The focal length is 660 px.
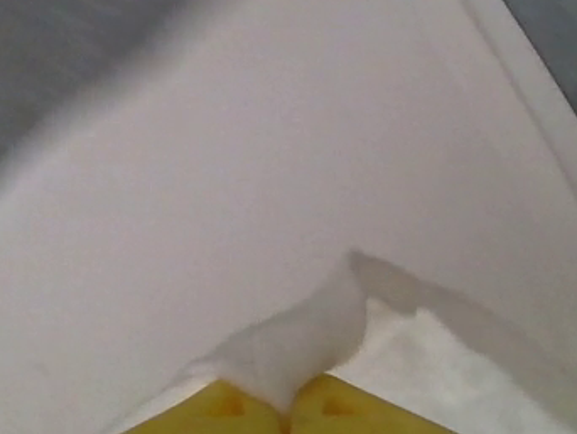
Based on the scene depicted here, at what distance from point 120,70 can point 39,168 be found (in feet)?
0.329

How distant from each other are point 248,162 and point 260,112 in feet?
0.093

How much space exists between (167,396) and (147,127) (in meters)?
0.163

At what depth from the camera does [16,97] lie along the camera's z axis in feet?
1.393

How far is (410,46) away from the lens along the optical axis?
0.287 metres

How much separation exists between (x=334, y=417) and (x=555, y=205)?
22.3 centimetres

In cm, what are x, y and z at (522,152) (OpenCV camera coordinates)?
(9.8, -2.7, 27.6)

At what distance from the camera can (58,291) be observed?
0.445m

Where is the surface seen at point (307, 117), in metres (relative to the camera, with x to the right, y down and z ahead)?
(0.010, -0.049, 0.322)

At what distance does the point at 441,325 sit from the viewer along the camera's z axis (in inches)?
12.20

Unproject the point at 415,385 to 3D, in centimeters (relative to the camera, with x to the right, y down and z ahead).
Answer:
(6.0, 7.9, 31.8)

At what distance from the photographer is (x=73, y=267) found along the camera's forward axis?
43.4 centimetres

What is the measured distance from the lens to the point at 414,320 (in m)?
0.316

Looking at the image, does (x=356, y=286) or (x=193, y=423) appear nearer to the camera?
(x=193, y=423)

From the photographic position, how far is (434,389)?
0.314 meters

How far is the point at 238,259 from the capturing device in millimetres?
365

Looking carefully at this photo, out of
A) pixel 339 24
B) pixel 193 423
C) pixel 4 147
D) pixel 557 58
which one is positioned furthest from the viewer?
pixel 4 147

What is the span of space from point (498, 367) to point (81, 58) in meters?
0.285

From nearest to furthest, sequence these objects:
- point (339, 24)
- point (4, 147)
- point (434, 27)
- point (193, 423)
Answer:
point (193, 423)
point (434, 27)
point (339, 24)
point (4, 147)

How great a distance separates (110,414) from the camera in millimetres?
449

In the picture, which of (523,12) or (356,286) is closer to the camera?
(523,12)

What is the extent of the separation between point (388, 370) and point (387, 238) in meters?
0.063

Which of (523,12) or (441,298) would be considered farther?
(441,298)
